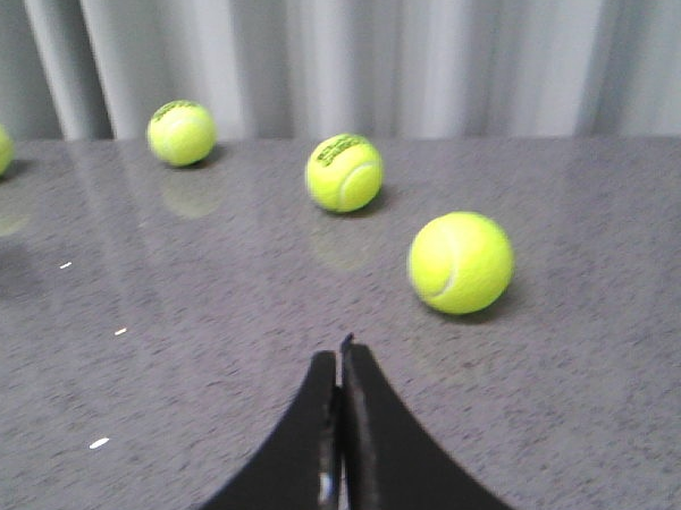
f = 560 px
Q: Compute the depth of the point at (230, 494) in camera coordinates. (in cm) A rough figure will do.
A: From where the picture was taken, the point at (230, 494) is about 7 centimeters away.
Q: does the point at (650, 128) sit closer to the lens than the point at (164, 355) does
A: no
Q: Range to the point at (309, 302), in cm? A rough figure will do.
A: In this image, the depth of the point at (309, 302) is roughly 40 centimeters.
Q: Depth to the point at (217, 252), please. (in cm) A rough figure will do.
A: The point at (217, 252) has a depth from the camera of 46 centimeters.
